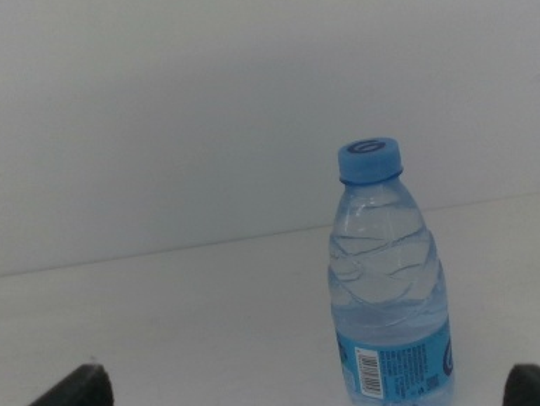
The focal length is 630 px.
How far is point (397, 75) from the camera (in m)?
0.575
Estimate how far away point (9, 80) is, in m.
0.603
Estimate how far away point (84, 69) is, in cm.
59.4
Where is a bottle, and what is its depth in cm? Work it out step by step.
Pixel: (387, 278)
Endpoints: (330, 288), (443, 277)
Apparent span = sqrt((443 - 330)**2 + (288 - 277)**2) = 114 px
Physical span ~ 6.1 cm
Distance = focal length * physical span / apparent span = 630 * 6.1 / 114 = 33.7 cm
